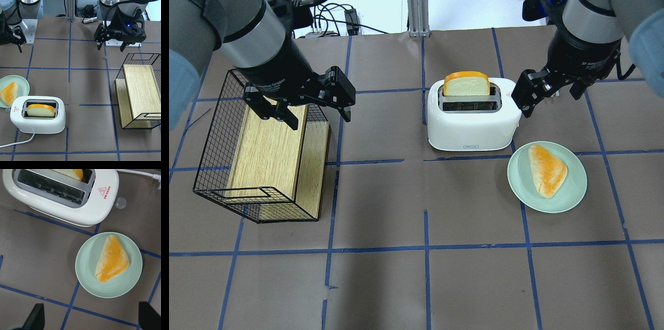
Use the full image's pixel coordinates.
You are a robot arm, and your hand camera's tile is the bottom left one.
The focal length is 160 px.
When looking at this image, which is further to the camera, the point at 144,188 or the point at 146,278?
the point at 146,278

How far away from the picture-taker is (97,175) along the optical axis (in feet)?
0.96

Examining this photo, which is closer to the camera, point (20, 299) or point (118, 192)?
point (118, 192)

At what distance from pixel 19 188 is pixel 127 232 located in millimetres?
319

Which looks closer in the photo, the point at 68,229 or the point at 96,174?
the point at 96,174

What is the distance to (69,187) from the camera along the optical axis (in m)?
0.30

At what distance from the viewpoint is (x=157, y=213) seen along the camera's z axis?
18.12 inches

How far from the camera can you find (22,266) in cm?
47.0

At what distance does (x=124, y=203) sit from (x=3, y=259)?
0.37 meters

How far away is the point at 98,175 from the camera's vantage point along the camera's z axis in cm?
29.4

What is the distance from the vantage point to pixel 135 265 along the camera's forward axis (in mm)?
471

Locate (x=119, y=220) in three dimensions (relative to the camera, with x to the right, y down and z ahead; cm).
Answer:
(11.6, -8.6, 46.0)

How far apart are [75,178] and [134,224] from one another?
0.807 ft

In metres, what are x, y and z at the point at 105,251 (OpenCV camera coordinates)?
(0.069, 0.005, 0.435)

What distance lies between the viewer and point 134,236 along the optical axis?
1.535 ft

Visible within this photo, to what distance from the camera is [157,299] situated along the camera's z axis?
497 millimetres

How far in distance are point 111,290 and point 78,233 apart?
7.98 inches

